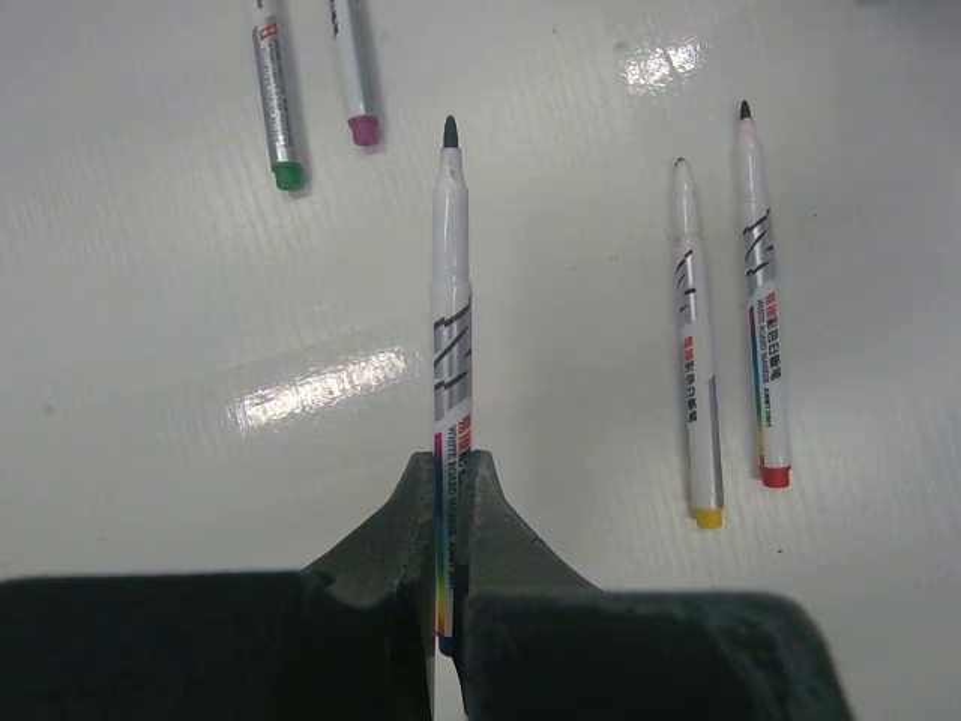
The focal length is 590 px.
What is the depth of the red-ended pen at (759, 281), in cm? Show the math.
Physical size ~ 13.4 cm
Endpoints: (746, 102), (776, 487)
Apparent size = sqrt((776 - 746)**2 + (487 - 102)**2) = 386 px
Distance = focal length * physical size / apparent size = 590 * 13.4 / 386 = 20.5 cm
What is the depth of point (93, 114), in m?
0.21
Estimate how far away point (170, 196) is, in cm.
21.3
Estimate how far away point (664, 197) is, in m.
0.21
